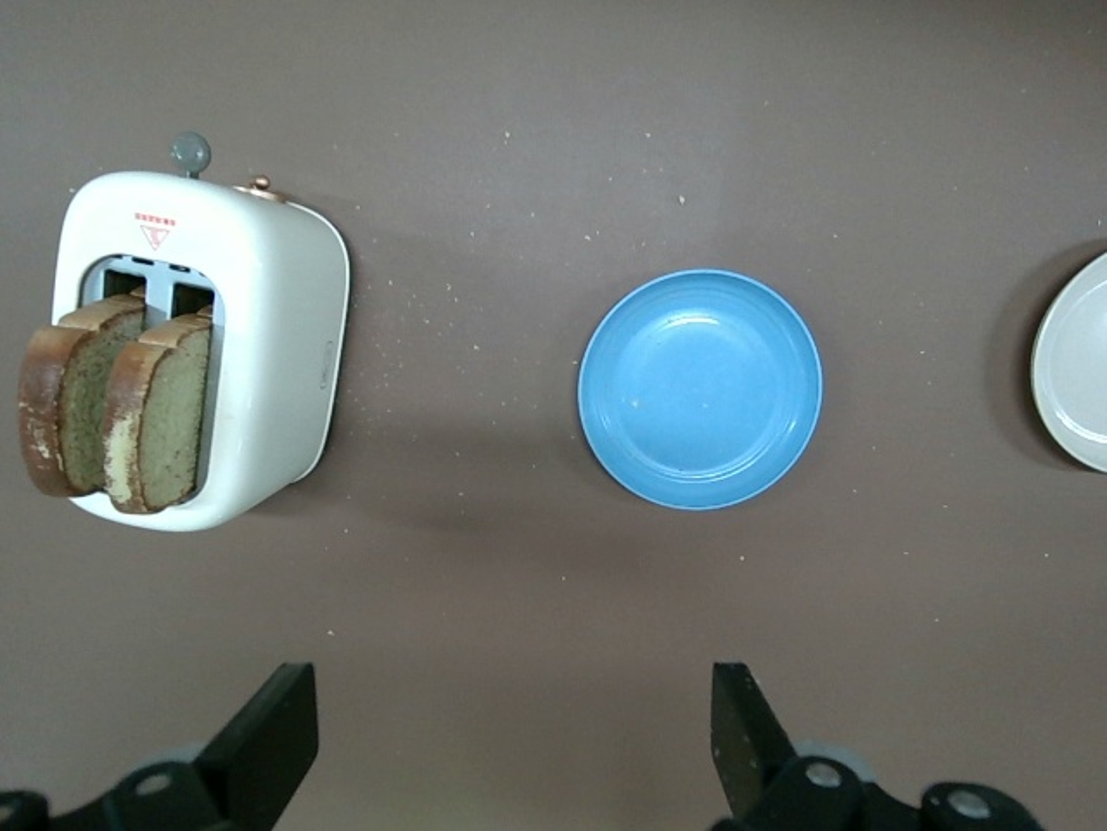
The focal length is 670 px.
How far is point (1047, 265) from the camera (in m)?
0.550
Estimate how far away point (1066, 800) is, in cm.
64.3
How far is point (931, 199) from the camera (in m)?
0.541
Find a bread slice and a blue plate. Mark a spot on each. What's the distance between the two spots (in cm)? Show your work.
Bread slice: pixel (71, 355), depth ~ 34.4 cm
Blue plate: pixel (701, 373), depth ~ 56.2 cm
Offset in the image plane ~ 37.2 cm
Depth offset = 56.2 - 34.4 = 21.8 cm
Distance = sqrt(offset in the image plane**2 + depth offset**2) = sqrt(37.2**2 + 21.8**2) = 43.1 cm
